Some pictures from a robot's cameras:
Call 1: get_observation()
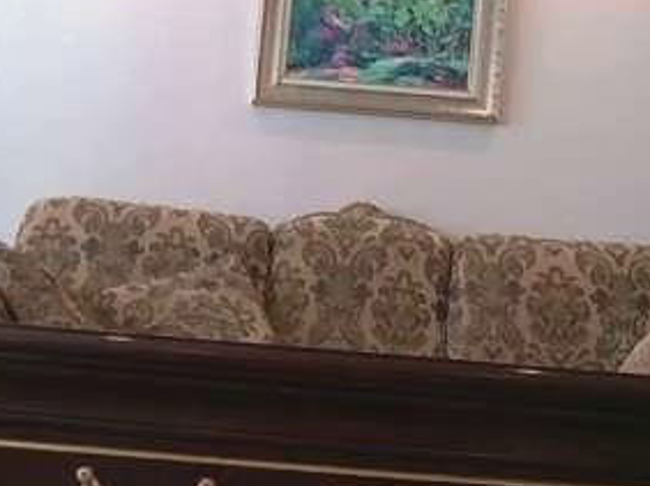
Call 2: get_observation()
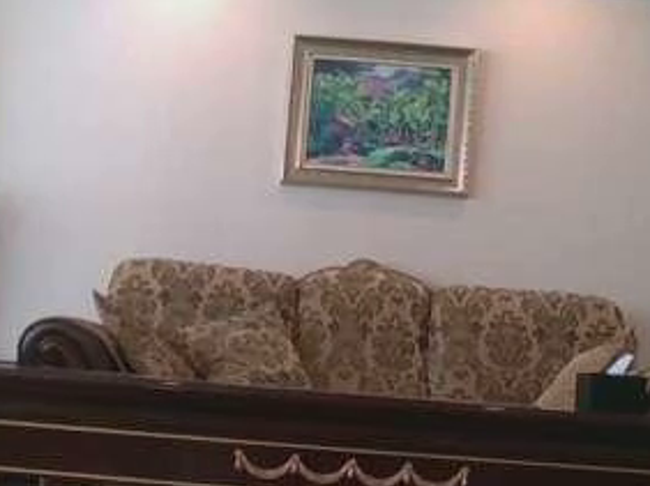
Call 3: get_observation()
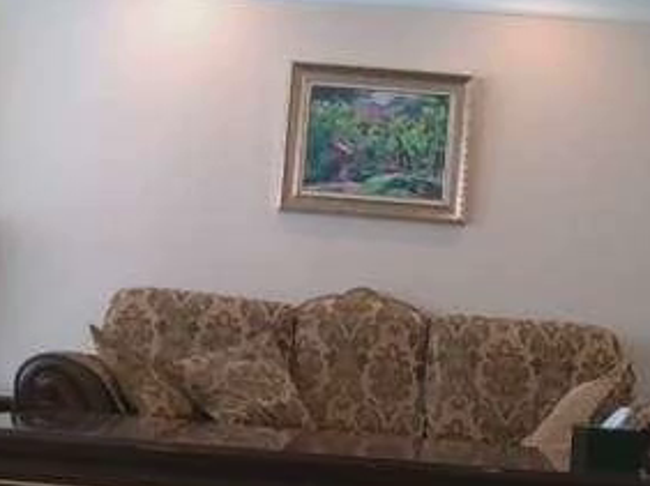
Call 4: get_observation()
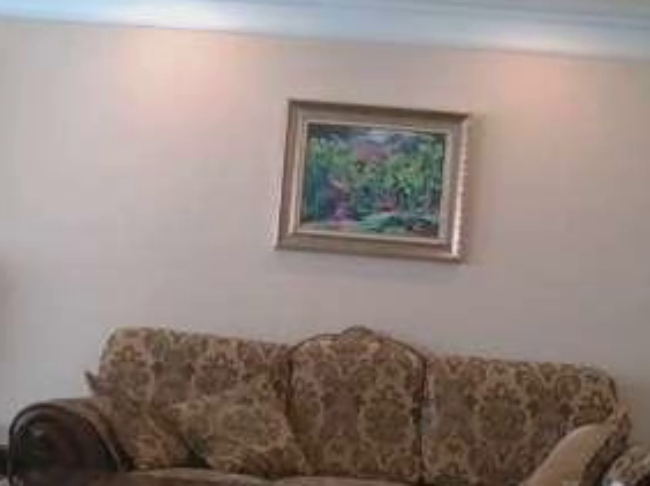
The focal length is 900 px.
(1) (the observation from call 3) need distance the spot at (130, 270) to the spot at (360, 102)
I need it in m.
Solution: about 1.24m
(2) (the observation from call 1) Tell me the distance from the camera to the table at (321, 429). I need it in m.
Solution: about 0.81m
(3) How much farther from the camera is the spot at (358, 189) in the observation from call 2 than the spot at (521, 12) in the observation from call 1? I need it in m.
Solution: 0.89m
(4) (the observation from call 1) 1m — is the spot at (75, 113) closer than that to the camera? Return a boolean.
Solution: false
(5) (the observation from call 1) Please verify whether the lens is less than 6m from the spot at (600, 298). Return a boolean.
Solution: true
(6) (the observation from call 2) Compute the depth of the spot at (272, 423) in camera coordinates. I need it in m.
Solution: about 1.75m
